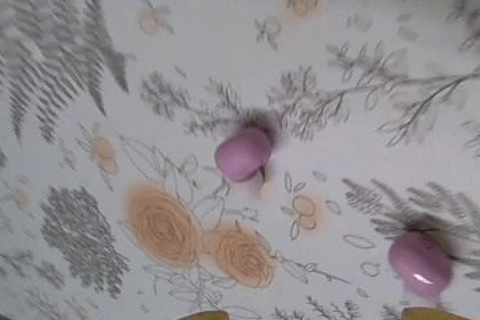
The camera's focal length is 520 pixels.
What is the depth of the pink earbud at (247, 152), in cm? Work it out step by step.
Actual span: about 2.0 cm
Edge pixels: (222, 171), (269, 137)
Apparent span = sqrt((269 - 222)^2 + (171 - 137)^2) = 58 px
Depth = focal length * actual span / apparent span = 520 * 2.0 / 58 = 17.9 cm
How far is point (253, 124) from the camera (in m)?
0.18
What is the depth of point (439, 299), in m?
0.17
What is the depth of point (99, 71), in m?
0.21
